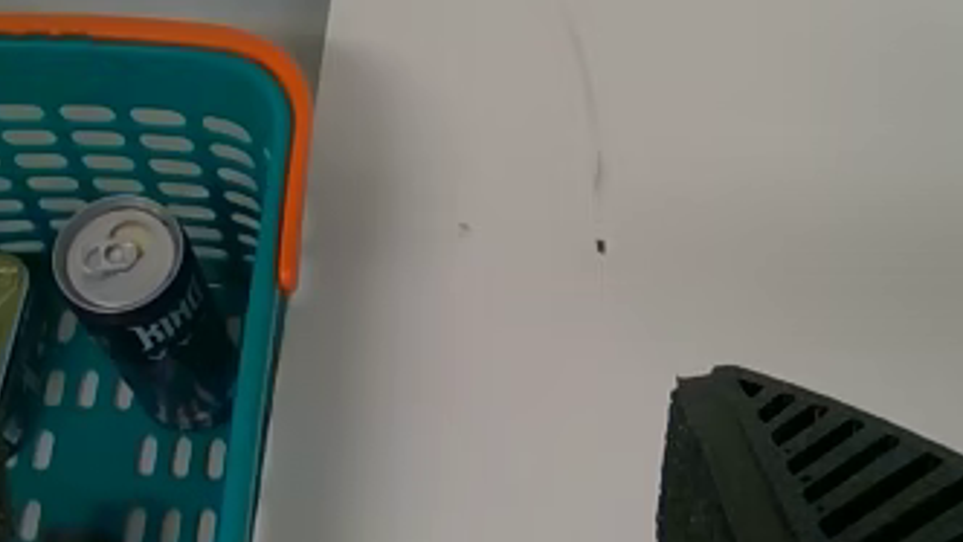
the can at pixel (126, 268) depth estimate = 46.6 centimetres
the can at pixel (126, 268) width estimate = 5.1 centimetres
